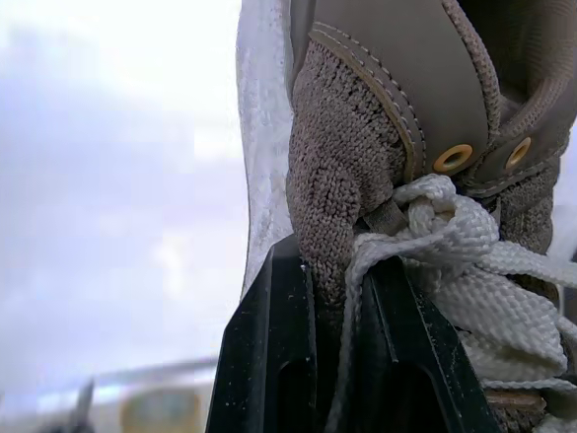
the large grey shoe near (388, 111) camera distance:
7 centimetres
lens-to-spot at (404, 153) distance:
8 centimetres
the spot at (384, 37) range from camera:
7 centimetres
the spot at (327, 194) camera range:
7 centimetres
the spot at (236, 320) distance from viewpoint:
7 centimetres
